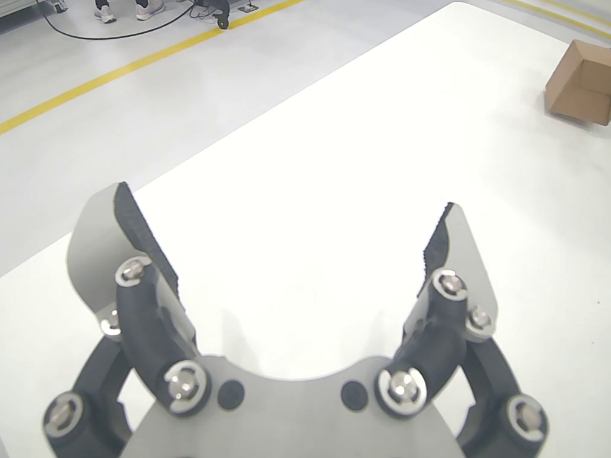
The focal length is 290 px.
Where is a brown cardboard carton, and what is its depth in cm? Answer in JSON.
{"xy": [587, 87], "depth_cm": 36.4}
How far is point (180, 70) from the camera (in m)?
1.581
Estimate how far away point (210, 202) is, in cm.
30.2
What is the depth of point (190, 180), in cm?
31.8
